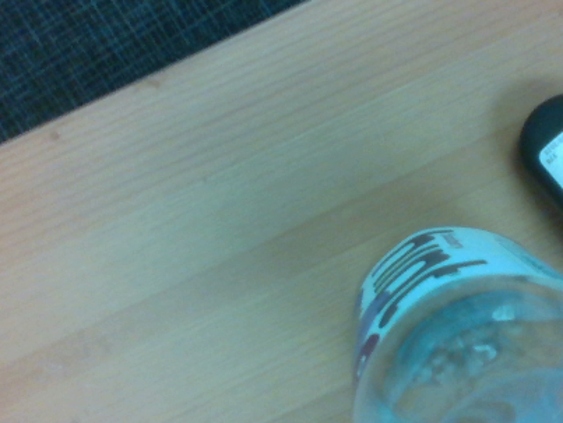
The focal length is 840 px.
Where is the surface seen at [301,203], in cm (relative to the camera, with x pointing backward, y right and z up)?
(-31.7, 0.7, 0.3)

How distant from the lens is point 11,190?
321 millimetres

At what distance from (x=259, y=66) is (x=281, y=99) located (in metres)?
0.015

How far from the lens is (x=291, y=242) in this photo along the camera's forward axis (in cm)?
31.8

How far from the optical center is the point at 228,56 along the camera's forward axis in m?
0.314

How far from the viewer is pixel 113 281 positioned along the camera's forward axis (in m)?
0.322

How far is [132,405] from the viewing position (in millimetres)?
324

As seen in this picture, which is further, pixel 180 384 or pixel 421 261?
pixel 180 384

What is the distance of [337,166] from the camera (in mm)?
316

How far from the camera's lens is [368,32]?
0.312 metres

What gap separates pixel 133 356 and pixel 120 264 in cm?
3.5

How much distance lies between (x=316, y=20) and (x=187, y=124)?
0.201 feet

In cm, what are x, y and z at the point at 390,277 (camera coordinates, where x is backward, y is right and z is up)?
(-27.6, 3.6, -2.2)

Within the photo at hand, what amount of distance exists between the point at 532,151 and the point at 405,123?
48mm

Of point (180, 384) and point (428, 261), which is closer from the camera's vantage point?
point (428, 261)

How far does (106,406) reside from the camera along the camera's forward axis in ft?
1.065

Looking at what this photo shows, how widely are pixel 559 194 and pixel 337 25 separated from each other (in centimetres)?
10.1

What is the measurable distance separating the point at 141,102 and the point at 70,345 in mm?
95

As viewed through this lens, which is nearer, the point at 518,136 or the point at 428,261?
the point at 428,261

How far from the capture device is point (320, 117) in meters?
0.315

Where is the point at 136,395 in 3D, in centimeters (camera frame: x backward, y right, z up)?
(-32.4, -5.4, -6.9)
